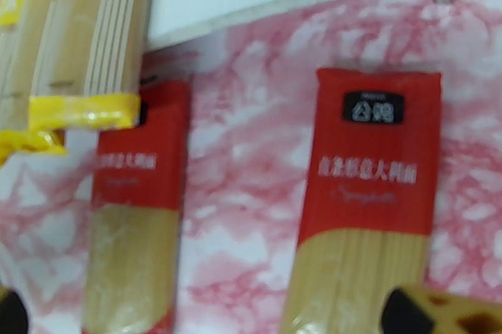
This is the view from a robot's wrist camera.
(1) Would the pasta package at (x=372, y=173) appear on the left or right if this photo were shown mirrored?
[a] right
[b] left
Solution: [b] left
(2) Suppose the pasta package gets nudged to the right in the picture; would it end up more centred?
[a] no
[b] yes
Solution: [a] no
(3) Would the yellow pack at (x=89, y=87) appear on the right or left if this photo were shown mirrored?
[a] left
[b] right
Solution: [b] right
